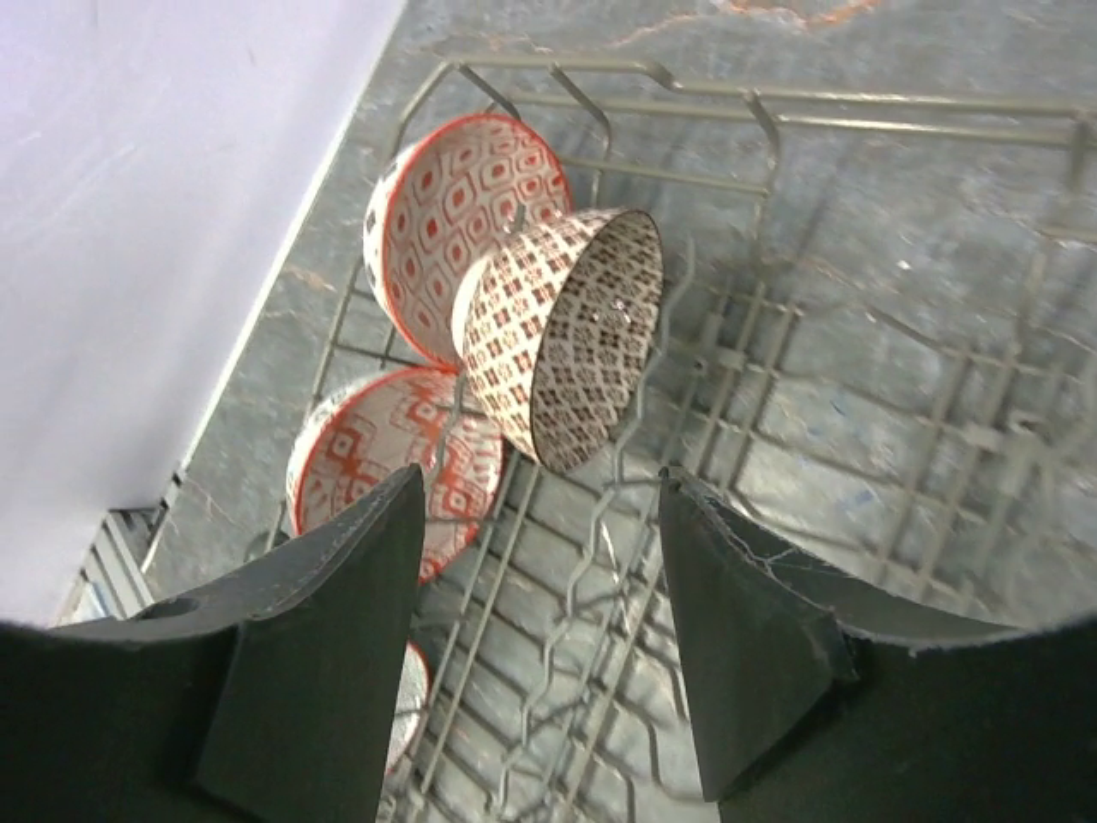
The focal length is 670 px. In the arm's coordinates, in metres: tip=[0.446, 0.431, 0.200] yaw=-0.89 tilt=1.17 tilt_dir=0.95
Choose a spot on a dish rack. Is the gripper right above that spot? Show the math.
Dish rack: pixel (869, 369)
Where the gripper would land: (759, 518)
Offset right in the image ≈ 0.051 m
Offset up in the image ≈ 0.060 m
Image right, in the arm's axes = (cos(yaw), sin(yaw)) = (cos(-0.89), sin(-0.89)) = (0.629, -0.777)
Image up, in the arm's axes = (-sin(yaw), cos(yaw)) = (0.777, 0.629)
Move = offset right * image right + offset up * image up = 0.051 * (0.629, -0.777) + 0.060 * (0.777, 0.629) = (0.079, -0.002) m
Target = tip + move = (0.446, 0.431) + (0.079, -0.002) = (0.525, 0.429) m
Distance to move = sqrt(0.079^2 + (-0.002)^2) = 0.079 m
Lined up (within 0.02 m)? 0.079 >= 0.02, so no
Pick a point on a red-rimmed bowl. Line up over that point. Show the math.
Red-rimmed bowl: pixel (443, 204)
Where the gripper would land: (759, 518)
Offset right in the image ≈ -0.130 m
Offset up in the image ≈ 0.158 m
Image right, in the arm's axes = (cos(yaw), sin(yaw)) = (cos(-0.89), sin(-0.89)) = (0.629, -0.777)
Image up, in the arm's axes = (-sin(yaw), cos(yaw)) = (0.777, 0.629)
Move = offset right * image right + offset up * image up = -0.130 * (0.629, -0.777) + 0.158 * (0.777, 0.629) = (0.041, 0.200) m
Target = tip + move = (0.446, 0.431) + (0.041, 0.200) = (0.487, 0.631) m
Distance to move = sqrt(0.041^2 + 0.200^2) = 0.204 m
Already lined up (within 0.02 m)? 0.204 >= 0.02, so no
